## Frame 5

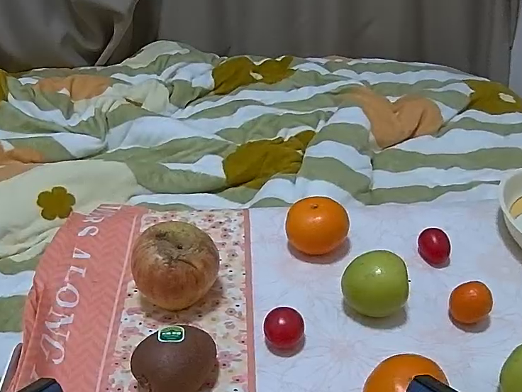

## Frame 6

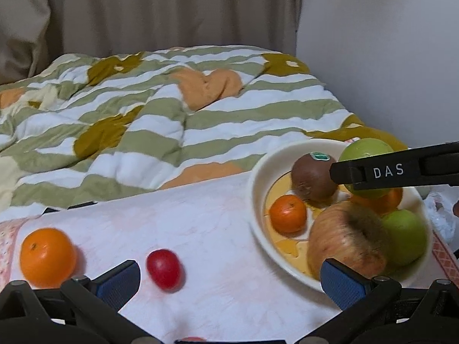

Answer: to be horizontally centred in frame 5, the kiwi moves right.
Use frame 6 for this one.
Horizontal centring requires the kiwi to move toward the left.
